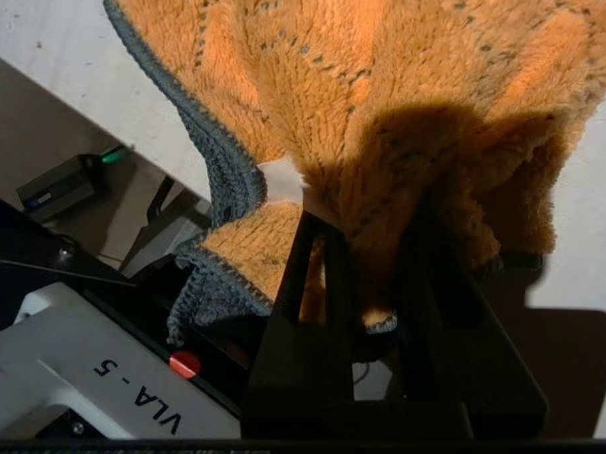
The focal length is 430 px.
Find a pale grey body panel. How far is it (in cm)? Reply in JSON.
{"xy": [41, 374], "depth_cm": 22.6}
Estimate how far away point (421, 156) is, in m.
0.106
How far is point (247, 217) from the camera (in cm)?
12.4
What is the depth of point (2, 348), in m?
0.225
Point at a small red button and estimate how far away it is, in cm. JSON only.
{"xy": [185, 364], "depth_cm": 27.9}
